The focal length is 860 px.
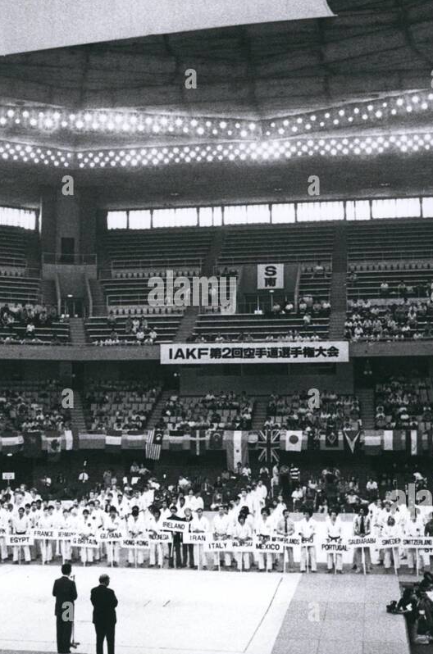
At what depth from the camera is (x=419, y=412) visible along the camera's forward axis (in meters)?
28.0

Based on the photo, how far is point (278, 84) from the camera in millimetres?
29754

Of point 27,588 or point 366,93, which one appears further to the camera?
point 366,93

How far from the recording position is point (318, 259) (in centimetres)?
3307

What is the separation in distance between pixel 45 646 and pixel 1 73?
21.5 meters

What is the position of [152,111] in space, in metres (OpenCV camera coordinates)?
(-2.32, -7.78, 31.09)

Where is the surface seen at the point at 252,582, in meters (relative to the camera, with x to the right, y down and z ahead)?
(0.71, 5.12, 17.32)

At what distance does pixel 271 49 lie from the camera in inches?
1108

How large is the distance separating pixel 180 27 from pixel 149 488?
15.5m

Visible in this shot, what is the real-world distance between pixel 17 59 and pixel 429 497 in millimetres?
18879

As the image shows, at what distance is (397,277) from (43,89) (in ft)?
47.1

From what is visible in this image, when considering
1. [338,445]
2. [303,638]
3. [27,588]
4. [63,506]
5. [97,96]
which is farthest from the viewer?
[97,96]

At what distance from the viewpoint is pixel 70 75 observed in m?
29.3

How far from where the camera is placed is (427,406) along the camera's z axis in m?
28.2

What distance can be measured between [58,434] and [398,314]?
39.7 ft

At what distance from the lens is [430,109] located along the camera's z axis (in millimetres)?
28574

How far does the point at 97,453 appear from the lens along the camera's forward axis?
29951 mm

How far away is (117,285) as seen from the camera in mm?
34253

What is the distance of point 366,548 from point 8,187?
22.4m

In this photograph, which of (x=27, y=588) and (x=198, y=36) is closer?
(x=27, y=588)

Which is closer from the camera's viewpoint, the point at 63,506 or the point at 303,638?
the point at 303,638

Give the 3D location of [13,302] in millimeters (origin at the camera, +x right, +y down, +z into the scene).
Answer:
(-7942, -946, 33604)

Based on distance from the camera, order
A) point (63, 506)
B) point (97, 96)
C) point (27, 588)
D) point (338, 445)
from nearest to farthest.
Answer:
1. point (27, 588)
2. point (63, 506)
3. point (338, 445)
4. point (97, 96)
